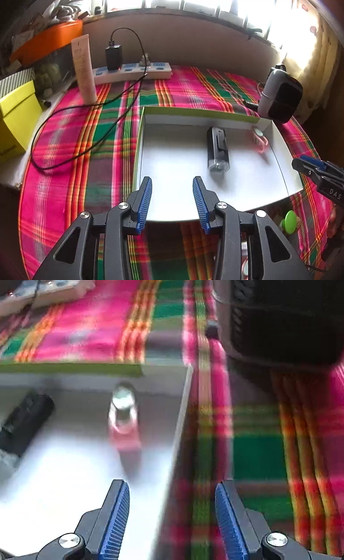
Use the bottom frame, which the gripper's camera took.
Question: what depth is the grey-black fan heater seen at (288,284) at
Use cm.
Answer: Roughly 15.8 cm

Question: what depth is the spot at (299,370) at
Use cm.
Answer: Roughly 21.2 cm

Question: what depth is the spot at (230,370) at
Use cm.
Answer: Roughly 22.9 cm

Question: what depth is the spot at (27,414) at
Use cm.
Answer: Roughly 19.7 cm

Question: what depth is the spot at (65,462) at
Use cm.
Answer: Roughly 18.8 cm

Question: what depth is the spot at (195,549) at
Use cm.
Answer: Roughly 14.5 cm

